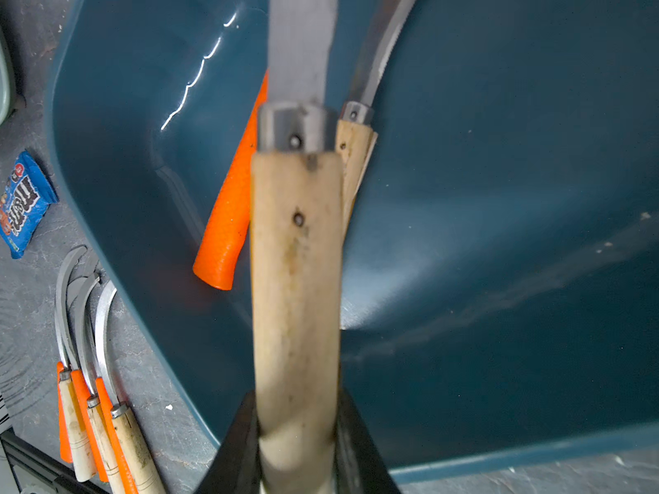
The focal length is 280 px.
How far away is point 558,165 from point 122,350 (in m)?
0.391

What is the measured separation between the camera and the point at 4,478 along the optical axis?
19.53 inches

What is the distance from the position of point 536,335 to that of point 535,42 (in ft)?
0.379

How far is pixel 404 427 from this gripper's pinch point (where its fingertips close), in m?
0.063

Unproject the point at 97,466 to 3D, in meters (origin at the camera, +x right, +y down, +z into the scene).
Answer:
(-0.305, 0.269, 0.328)

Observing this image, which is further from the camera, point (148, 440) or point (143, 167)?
point (148, 440)

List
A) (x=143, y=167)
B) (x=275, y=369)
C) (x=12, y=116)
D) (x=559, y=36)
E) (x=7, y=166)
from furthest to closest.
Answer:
1. (x=7, y=166)
2. (x=12, y=116)
3. (x=143, y=167)
4. (x=559, y=36)
5. (x=275, y=369)

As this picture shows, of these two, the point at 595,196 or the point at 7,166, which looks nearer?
the point at 595,196

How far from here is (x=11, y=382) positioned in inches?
16.49

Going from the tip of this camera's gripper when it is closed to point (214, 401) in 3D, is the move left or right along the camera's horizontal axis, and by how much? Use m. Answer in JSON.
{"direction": "left", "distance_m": 0.057}

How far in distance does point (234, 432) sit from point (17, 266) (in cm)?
48.0

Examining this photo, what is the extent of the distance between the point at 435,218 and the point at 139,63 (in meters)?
0.187

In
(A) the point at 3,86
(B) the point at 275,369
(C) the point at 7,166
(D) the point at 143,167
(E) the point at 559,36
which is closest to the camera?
(B) the point at 275,369

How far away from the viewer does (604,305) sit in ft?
0.411

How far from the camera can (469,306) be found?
0.158 m

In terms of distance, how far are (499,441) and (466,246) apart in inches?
3.16

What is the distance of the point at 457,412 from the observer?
4.82 inches

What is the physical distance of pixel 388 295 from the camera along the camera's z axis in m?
0.171

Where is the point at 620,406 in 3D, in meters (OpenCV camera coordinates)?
(0.085, 0.044, 0.093)

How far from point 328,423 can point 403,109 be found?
0.135 metres

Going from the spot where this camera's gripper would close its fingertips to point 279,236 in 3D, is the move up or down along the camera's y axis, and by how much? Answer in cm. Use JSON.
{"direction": "up", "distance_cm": 5.2}

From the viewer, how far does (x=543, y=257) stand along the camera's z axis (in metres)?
0.144

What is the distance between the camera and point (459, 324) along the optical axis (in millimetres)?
159

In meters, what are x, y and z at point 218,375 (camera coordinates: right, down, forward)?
(-0.070, 0.075, 0.166)

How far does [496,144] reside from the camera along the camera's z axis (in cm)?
13.9

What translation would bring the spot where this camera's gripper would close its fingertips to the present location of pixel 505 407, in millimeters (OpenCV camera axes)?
(76, 6, 18)

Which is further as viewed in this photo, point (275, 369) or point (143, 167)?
point (143, 167)
